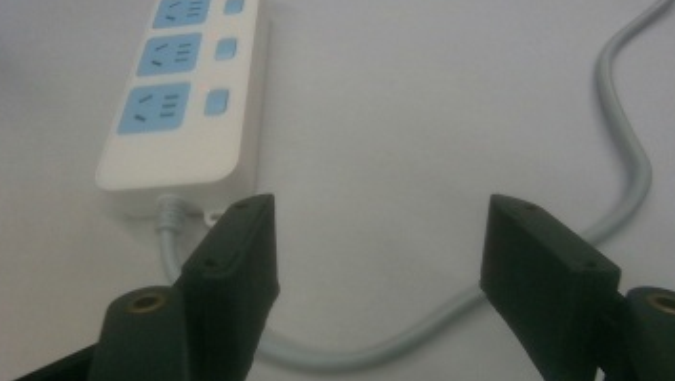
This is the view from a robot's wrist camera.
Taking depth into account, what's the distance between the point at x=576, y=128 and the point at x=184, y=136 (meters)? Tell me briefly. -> roughly 0.206 meters
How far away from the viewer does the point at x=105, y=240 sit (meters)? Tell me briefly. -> 0.214 meters.
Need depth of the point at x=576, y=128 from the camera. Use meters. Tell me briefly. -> Approximately 0.221 meters.
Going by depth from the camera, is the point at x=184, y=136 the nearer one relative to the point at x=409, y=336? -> no
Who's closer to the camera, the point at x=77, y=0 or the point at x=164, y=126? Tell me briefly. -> The point at x=164, y=126 is nearer.
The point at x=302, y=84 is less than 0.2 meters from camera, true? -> no
